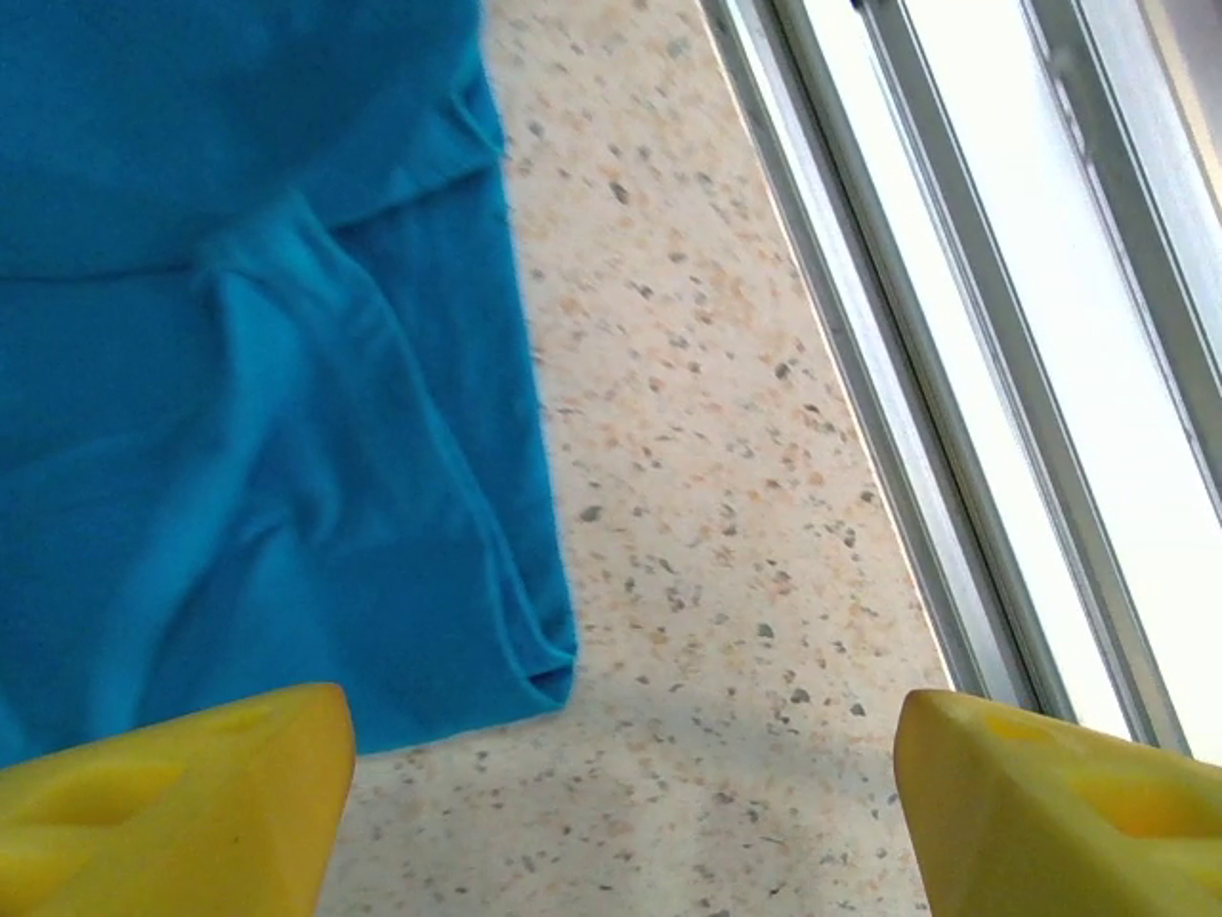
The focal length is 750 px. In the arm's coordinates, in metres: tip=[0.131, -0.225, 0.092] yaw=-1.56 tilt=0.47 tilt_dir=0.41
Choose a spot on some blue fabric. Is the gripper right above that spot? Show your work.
Blue fabric: at (273, 467)
Where the gripper would land: (689, 593)
Offset right in the picture ≈ -0.101 m
Offset up in the picture ≈ 0.028 m
Picture right, in the arm's axes = (cos(yaw), sin(yaw)) = (cos(-1.56), sin(-1.56)) = (0.011, -1.000)
Picture up, in the arm's axes = (-sin(yaw), cos(yaw)) = (1.000, 0.011)
Move = offset right * picture right + offset up * picture up = -0.101 * (0.011, -1.000) + 0.028 * (1.000, 0.011) = (0.027, 0.101) m
Goal = tip + move = (0.131, -0.225) + (0.027, 0.101) = (0.158, -0.124) m
Distance to move = sqrt(0.027^2 + 0.101^2) = 0.105 m
Lined up (within 0.02 m)? 0.105 >= 0.02, so no
